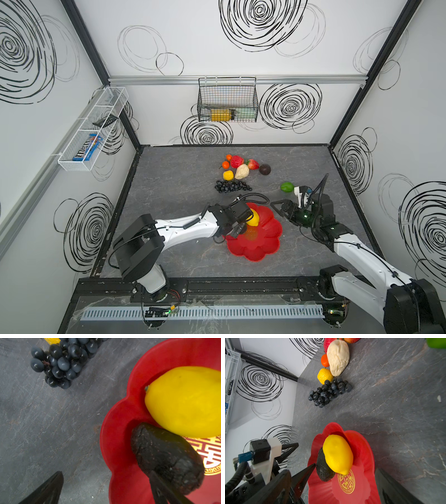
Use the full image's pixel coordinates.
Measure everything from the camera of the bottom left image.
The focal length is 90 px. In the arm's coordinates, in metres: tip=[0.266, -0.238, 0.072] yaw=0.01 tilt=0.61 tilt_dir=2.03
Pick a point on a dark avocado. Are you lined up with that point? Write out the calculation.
Dark avocado: pixel (165, 460)
Where the gripper would land if lowered straight down: (111, 467)
Error right in the image ≈ 0.056 m
Error up in the image ≈ 0.015 m
Image right, in the arm's axes = (cos(yaw), sin(yaw)) = (cos(0.01), sin(0.01)) = (1.000, 0.010)
Image up, in the arm's axes = (-sin(yaw), cos(yaw)) = (-0.010, 1.000)
Move = error right × image right + error up × image up = 0.056 × (1.000, 0.010) + 0.015 × (-0.010, 1.000) = (0.056, 0.016) m
New position = tip + move = (0.266, -0.238) + (0.056, 0.016) = (0.322, -0.222) m
Length of the move = √(0.056² + 0.016²) = 0.058 m
Lined up (within 0.02 m)? 0.058 ≥ 0.02, so no
